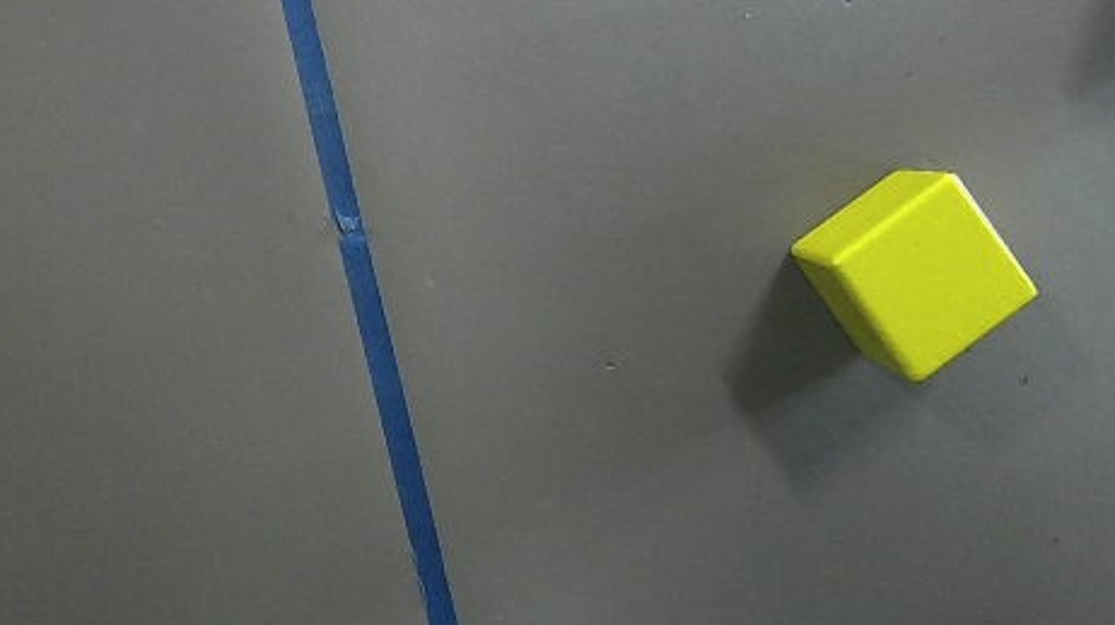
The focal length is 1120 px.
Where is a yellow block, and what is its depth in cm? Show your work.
Position in the image: (908, 264)
Edge pixels: (860, 196), (968, 347)
Apparent span = √((968 − 860)² + (347 − 196)²) = 186 px
True span ≈ 6.2 cm
Distance from the camera = focal length × true span / apparent span = 1120 × 6.2 / 186 = 37.3 cm
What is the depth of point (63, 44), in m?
0.379
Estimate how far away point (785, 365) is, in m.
0.398
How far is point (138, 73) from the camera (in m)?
0.380
